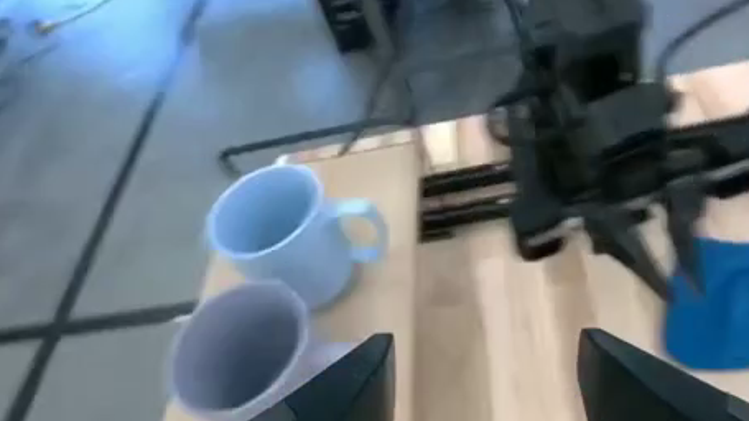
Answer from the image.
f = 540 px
**Give me the side offset to the light blue mug @ (x=274, y=221), measured from the fingertips. Roughly is fine.**
Probably 134 mm left.

**gap between jaw tips and the handle @ (x=354, y=208)? Roughly is fine.**
I'd put it at 301 mm.

**What's the approach distance from the fingertips to the light blue mug @ (x=274, y=221)? Roughly is fine.**
296 mm ahead.

